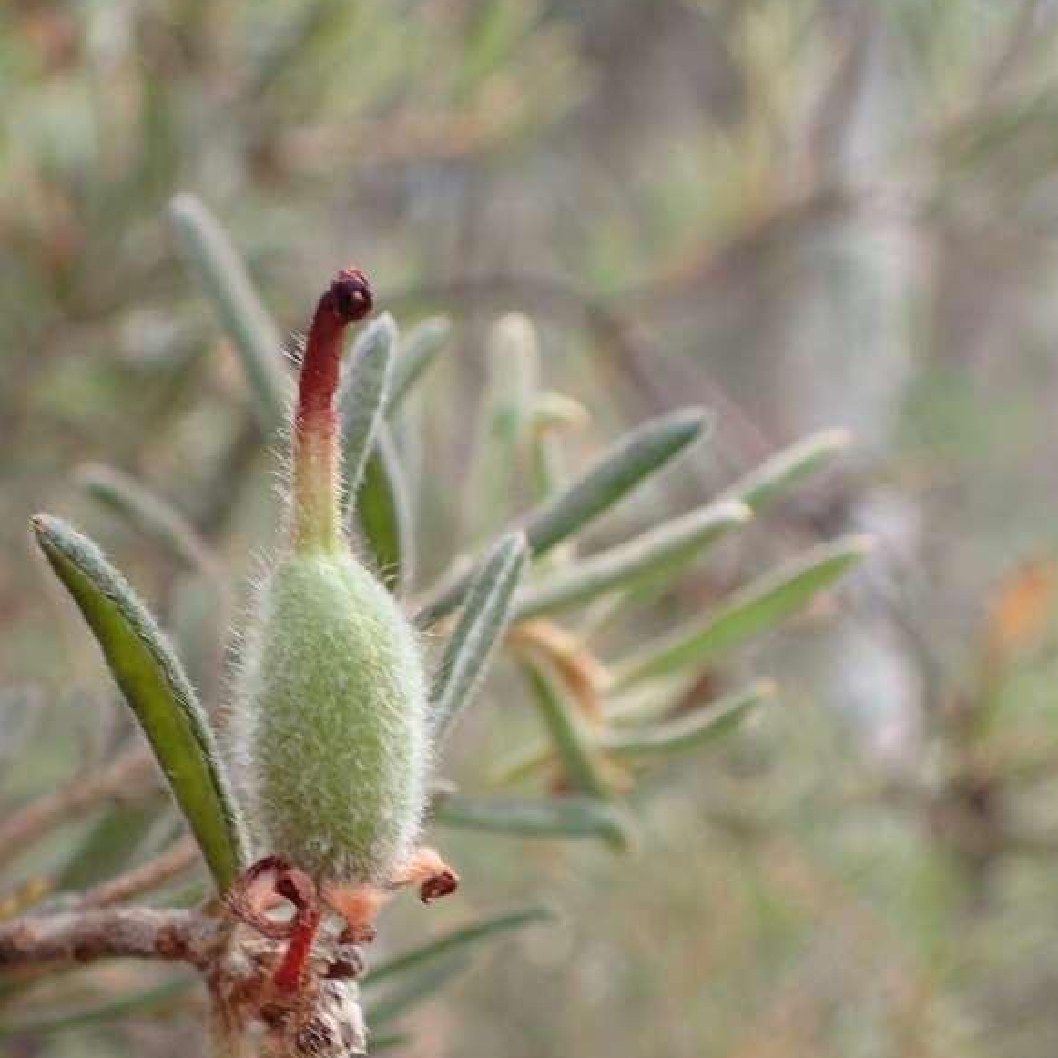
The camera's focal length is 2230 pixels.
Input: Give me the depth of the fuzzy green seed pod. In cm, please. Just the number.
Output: 7.5
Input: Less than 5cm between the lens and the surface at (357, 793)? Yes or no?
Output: no
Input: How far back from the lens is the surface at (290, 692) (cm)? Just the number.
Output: 7.5
